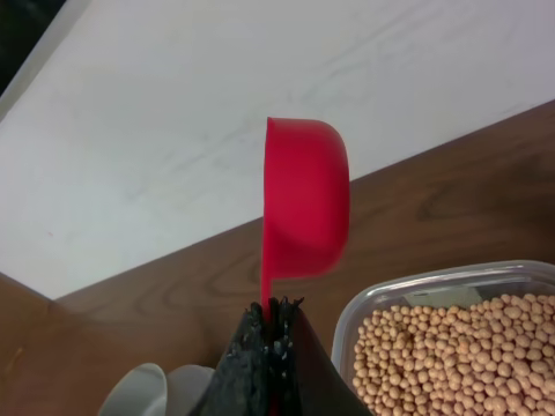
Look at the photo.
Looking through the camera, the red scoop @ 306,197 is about ten centimetres away.
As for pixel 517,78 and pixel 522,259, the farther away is pixel 517,78.
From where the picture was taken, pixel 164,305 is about sixty-two centimetres away.
